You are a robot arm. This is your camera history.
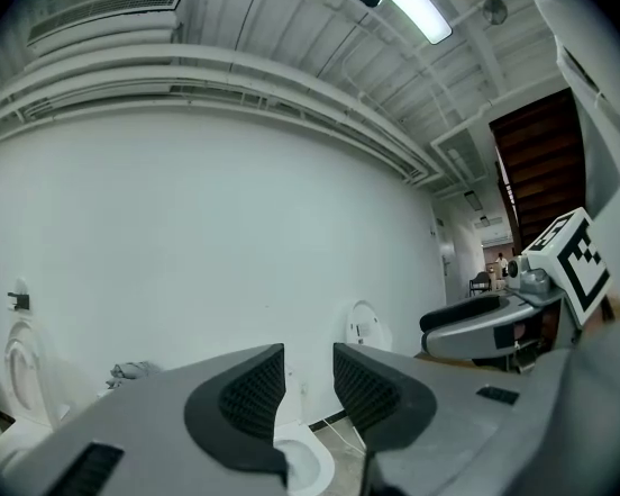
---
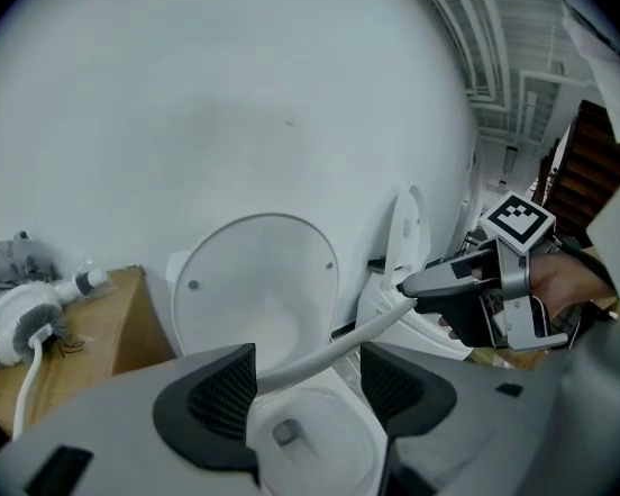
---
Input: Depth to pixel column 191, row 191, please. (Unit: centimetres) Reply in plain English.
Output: From the lens, pixel column 191, row 191 is about 36 centimeters away.
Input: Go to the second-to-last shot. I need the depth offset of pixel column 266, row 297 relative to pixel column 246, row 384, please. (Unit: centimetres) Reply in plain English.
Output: The extra depth of pixel column 266, row 297 over pixel column 246, row 384 is 93 centimeters.
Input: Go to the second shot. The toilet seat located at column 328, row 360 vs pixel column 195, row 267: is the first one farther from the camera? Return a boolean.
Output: false
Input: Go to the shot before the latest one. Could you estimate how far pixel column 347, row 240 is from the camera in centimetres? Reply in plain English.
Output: From where the picture was taken, pixel column 347, row 240 is about 142 centimeters away.
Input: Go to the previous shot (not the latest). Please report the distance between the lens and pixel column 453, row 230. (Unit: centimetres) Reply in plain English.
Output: The range from the camera to pixel column 453, row 230 is 297 centimeters.
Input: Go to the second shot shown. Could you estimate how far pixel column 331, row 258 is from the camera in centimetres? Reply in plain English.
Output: Pixel column 331, row 258 is at a depth of 38 centimeters.
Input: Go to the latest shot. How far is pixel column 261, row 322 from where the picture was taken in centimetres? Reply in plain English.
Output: Pixel column 261, row 322 lies at roughly 31 centimeters from the camera.
